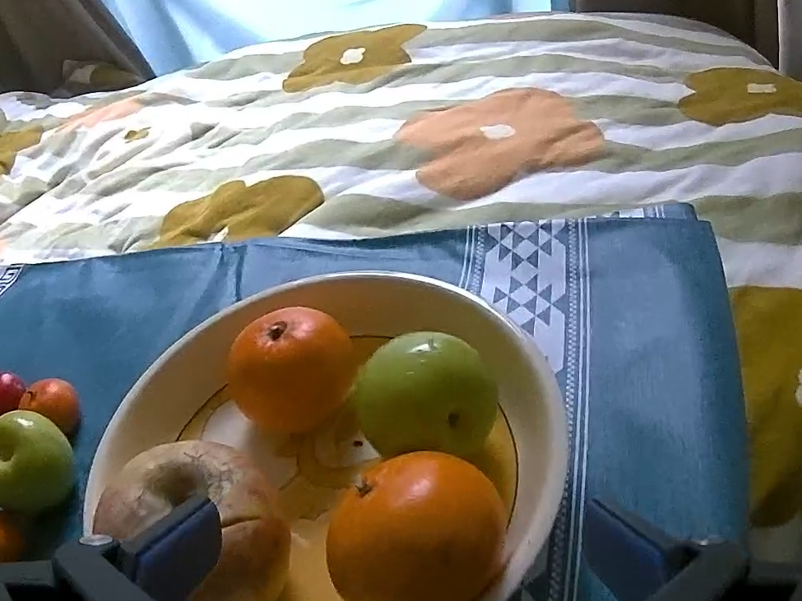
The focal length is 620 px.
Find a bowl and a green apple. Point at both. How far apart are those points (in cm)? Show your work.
Bowl: pixel (542, 397), depth ≈ 22.6 cm
Green apple: pixel (427, 393), depth ≈ 21.6 cm
Offset across the image ≈ 4.4 cm
Depth offset = 22.6 - 21.6 = 1.0 cm
Total distance = √(offset across the image² + depth offset²) = √(4.4² + 1.0²) = 4.5 cm
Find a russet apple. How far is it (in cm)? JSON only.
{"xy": [249, 557], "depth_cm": 18.3}
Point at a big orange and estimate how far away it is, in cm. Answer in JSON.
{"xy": [416, 531], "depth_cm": 17.6}
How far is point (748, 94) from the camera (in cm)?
73.2
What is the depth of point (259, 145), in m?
0.94
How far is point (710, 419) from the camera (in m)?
0.23
